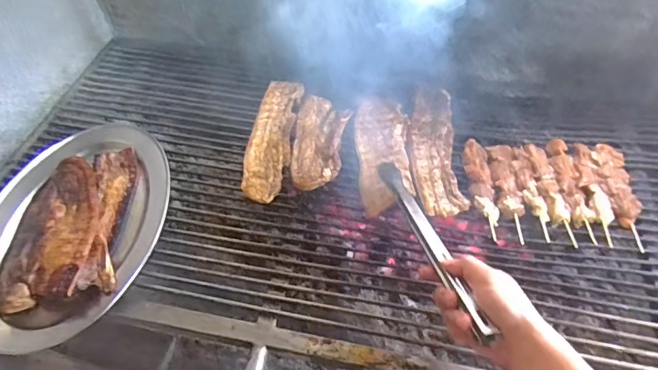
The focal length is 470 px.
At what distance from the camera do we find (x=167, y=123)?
0.881 m

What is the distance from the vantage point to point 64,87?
3.006 ft

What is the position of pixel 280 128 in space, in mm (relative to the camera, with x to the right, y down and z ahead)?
(-85, -99, 822)

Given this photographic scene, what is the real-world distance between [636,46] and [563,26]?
0.124 metres

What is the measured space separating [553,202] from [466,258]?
249 mm

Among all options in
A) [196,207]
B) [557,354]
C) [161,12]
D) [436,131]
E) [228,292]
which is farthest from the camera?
[161,12]

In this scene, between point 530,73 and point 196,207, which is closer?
point 196,207

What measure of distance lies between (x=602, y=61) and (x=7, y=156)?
41.13 inches

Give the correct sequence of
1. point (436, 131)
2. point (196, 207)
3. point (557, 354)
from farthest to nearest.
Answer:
point (436, 131) → point (196, 207) → point (557, 354)

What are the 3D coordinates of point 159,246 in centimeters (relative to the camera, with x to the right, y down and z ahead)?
(-24.0, 8.7, 65.8)

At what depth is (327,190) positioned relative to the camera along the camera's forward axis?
0.732m

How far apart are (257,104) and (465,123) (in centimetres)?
38.9

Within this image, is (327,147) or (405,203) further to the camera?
(327,147)

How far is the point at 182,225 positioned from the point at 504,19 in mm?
631

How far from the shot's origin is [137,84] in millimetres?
950

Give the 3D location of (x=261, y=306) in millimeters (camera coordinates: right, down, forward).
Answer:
(-87, 157, 605)

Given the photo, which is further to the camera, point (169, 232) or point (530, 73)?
point (530, 73)

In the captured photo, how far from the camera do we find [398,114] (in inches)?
32.36

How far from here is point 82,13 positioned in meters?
0.939

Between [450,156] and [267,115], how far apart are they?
1.088 ft

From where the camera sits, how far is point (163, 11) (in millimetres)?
958

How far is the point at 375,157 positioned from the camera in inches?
30.13

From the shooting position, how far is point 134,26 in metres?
0.995
